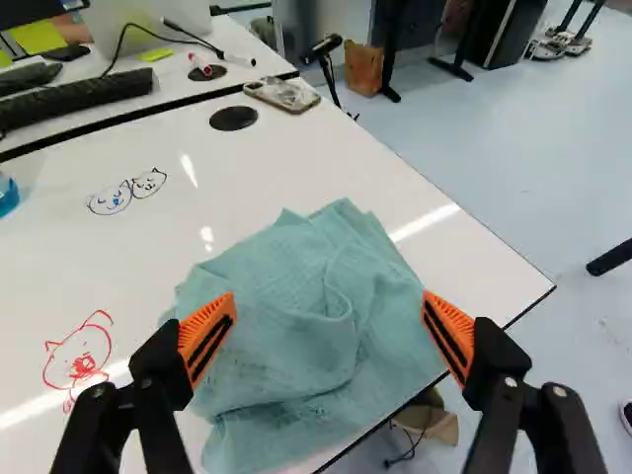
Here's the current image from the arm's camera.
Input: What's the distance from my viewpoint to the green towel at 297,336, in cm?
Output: 19.2 cm
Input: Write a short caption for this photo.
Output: Robot gripper above a crumpled cloth
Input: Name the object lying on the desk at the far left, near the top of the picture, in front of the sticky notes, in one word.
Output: Keyboard
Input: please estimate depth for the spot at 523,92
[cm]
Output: 221.2 cm
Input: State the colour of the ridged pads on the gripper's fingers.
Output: Orange
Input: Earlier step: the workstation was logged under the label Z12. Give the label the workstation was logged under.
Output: Z12
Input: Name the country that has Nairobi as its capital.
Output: Nairobi is the capital of Kenya.
